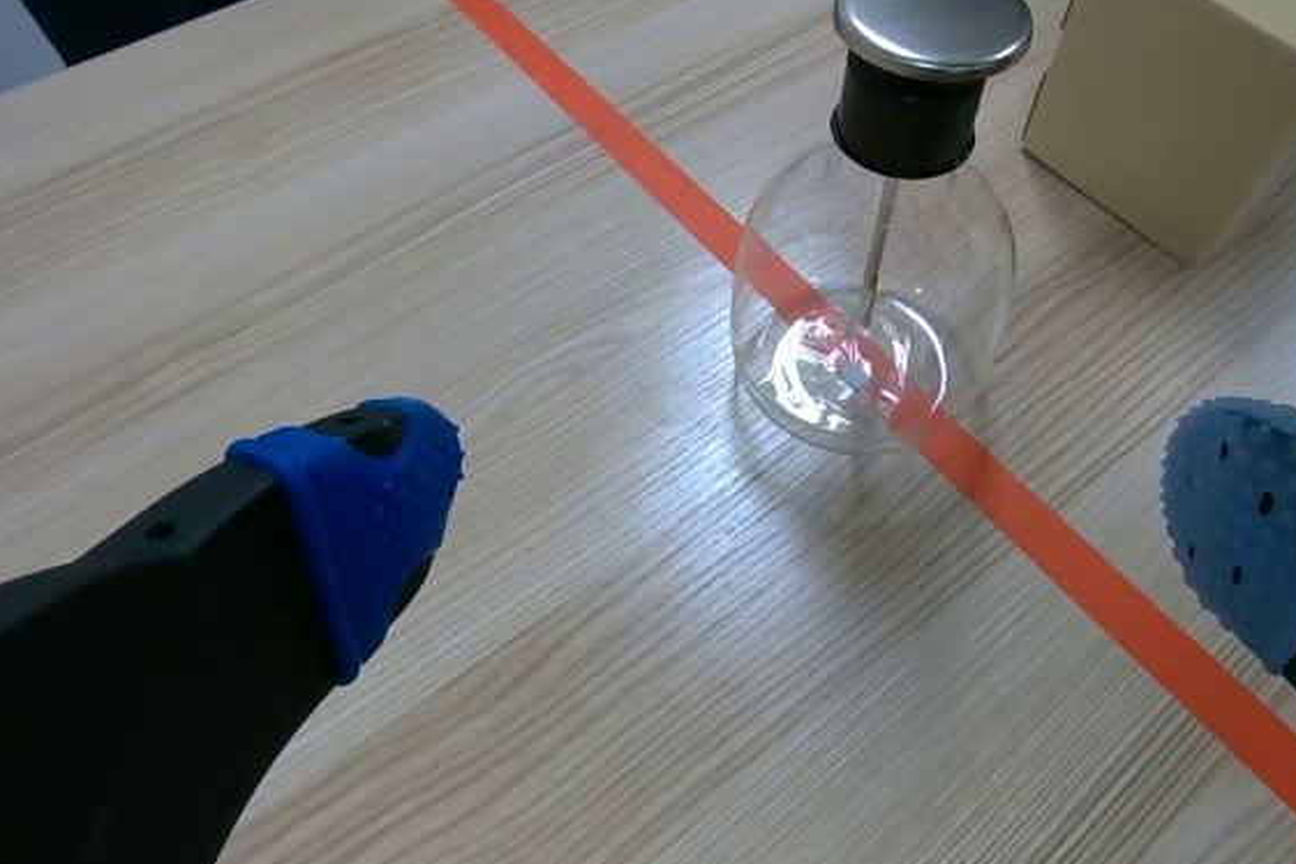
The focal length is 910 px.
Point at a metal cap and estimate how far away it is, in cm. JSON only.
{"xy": [922, 17], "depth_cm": 22.0}
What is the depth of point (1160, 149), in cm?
35.9
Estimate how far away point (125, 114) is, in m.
0.432
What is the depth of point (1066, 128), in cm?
39.1
